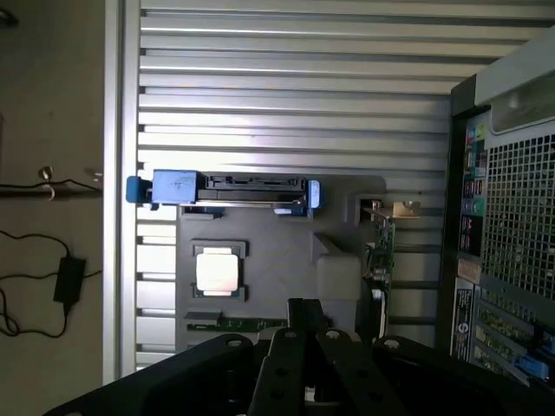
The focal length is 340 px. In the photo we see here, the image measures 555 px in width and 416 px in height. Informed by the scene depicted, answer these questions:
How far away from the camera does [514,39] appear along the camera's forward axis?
0.349 meters

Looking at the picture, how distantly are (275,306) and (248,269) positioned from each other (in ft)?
0.158

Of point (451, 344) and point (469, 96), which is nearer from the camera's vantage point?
point (469, 96)

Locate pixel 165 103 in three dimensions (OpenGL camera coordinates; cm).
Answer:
(-11.9, 11.6, -36.3)

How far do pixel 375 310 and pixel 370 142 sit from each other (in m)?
0.173

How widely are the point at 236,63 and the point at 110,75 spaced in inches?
5.29

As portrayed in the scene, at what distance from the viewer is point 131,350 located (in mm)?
372

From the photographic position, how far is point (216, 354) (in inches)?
3.75

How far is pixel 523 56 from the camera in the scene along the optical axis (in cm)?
24.0

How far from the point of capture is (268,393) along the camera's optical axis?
0.247 feet

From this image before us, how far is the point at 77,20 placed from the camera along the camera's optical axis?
49.03 inches

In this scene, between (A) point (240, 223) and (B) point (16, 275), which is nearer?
(A) point (240, 223)

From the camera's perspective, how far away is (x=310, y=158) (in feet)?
1.183

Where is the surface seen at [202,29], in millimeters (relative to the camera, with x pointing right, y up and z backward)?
(-79, 194, -358)

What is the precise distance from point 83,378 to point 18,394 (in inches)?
10.70

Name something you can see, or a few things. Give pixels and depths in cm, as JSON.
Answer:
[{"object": "ram", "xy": [236, 325], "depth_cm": 34.6}]

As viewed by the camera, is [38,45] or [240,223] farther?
[38,45]

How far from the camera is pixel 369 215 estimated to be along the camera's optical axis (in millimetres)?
321
